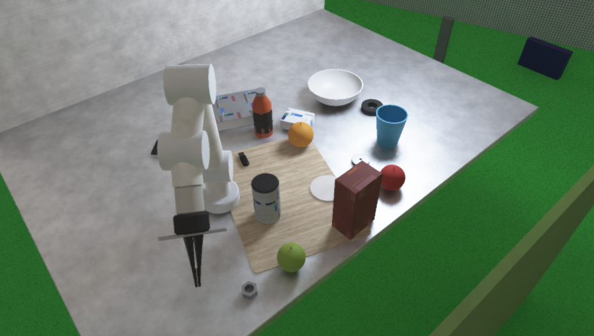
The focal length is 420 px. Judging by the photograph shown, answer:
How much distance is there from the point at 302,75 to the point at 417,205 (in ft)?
2.26

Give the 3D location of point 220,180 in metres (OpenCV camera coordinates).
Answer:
(-0.182, 0.029, 1.008)

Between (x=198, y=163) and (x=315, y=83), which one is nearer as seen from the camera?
(x=198, y=163)

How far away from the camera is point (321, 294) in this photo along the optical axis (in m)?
1.85

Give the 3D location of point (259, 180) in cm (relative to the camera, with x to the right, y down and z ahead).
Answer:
(-8.8, 3.0, 98.8)

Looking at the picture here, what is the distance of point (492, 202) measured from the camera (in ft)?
7.29

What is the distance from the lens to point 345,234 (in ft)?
3.33

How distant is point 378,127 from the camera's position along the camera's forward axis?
121.6 centimetres

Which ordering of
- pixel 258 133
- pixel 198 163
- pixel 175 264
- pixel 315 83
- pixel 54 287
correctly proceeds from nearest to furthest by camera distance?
pixel 198 163, pixel 175 264, pixel 258 133, pixel 315 83, pixel 54 287

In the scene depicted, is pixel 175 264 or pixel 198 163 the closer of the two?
pixel 198 163

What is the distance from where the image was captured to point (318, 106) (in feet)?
4.62

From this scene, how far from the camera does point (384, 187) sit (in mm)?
1115

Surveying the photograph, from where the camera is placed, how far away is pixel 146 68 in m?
1.55

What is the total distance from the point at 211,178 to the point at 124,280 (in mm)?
296

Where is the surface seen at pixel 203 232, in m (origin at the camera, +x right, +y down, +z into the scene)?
(-0.179, 0.124, 0.811)

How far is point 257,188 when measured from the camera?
970 millimetres

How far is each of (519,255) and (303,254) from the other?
1.387 feet

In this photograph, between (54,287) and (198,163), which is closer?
(198,163)

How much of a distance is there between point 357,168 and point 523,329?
128.9 cm

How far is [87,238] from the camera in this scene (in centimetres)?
102.9

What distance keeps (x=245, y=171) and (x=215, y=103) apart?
0.31 m

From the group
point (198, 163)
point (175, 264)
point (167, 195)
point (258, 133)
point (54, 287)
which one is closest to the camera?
point (198, 163)

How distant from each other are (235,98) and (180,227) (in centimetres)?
68.7
